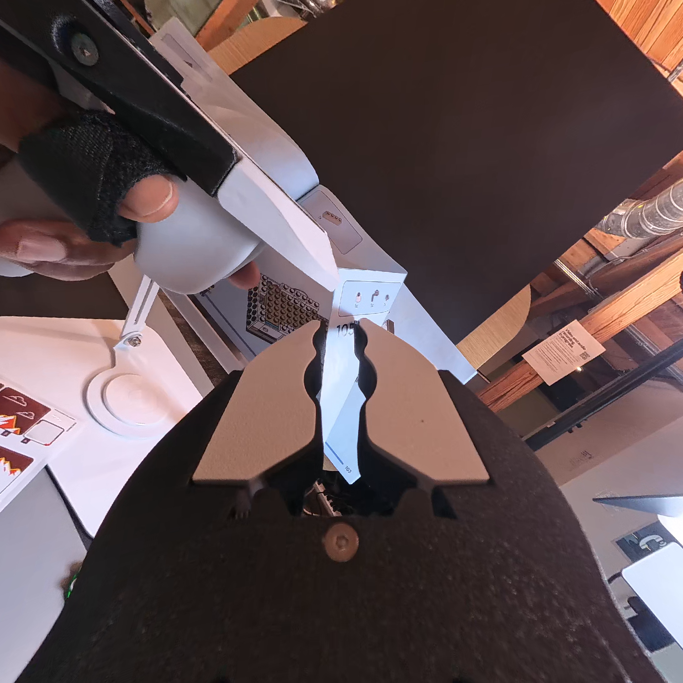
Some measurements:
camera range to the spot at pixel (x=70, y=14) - 6.2 centimeters
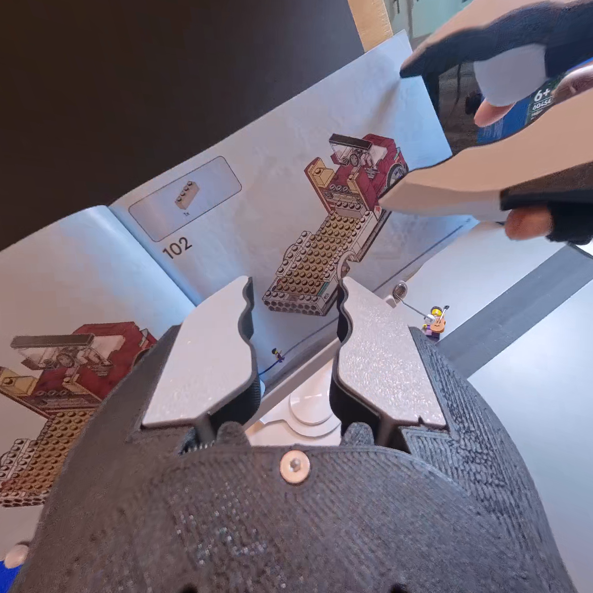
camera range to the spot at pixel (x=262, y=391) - 15.4 centimeters
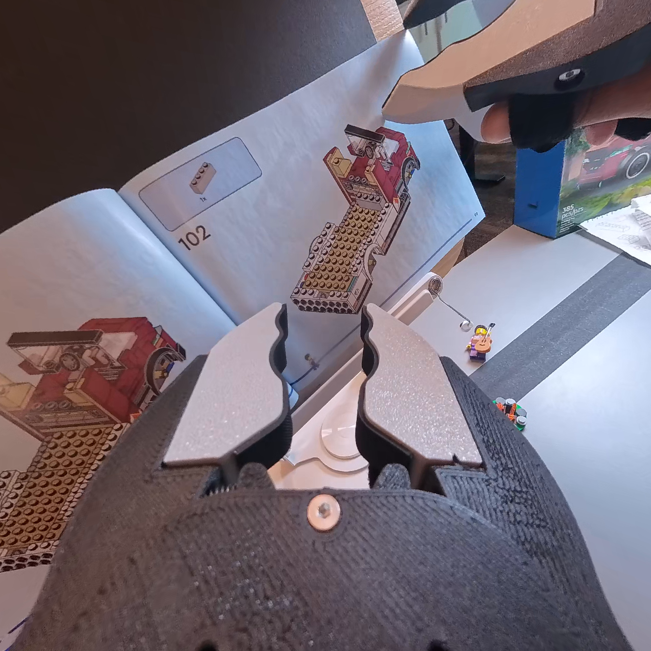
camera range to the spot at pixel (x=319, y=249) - 14.8 centimeters
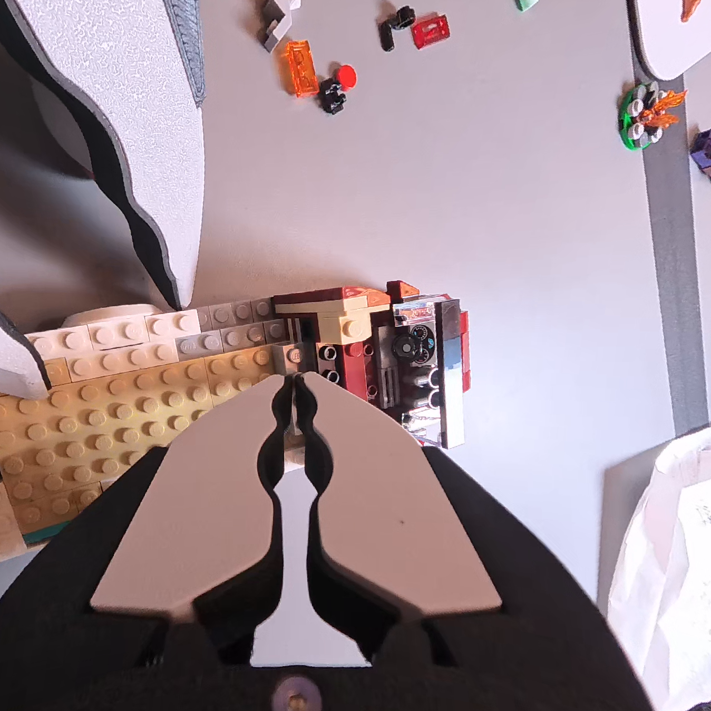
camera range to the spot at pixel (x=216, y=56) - 15.3 centimeters
